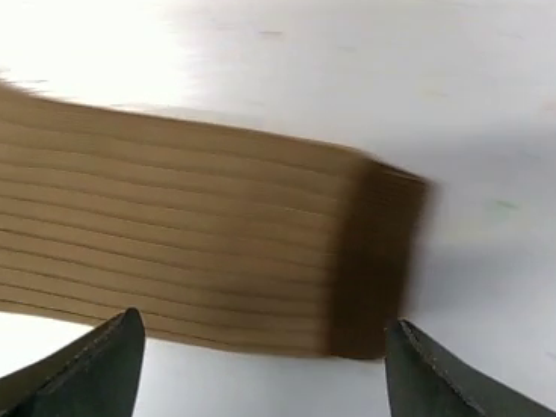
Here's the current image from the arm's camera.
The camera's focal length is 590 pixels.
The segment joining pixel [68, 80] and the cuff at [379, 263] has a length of 4.9 inches.
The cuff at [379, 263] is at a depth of 8.4 inches.
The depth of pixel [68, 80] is 7.8 inches.
